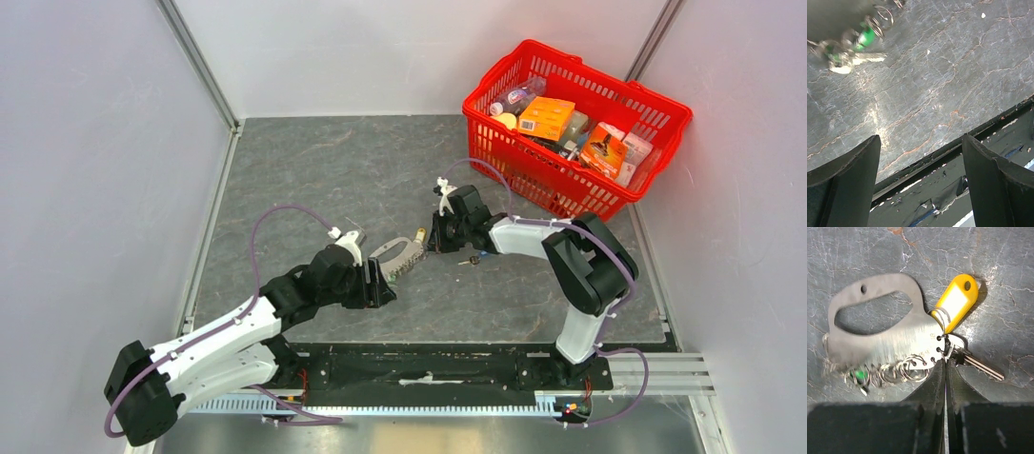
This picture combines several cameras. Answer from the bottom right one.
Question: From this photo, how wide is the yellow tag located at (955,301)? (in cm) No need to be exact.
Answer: Close to 2 cm.

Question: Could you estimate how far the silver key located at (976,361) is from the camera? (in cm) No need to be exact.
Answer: Close to 15 cm.

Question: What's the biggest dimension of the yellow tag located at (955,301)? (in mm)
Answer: Roughly 40 mm at its longest.

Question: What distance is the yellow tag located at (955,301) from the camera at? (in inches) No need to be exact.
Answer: That's 5 in.

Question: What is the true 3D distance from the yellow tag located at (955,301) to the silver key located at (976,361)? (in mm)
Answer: My estimate is 45 mm.

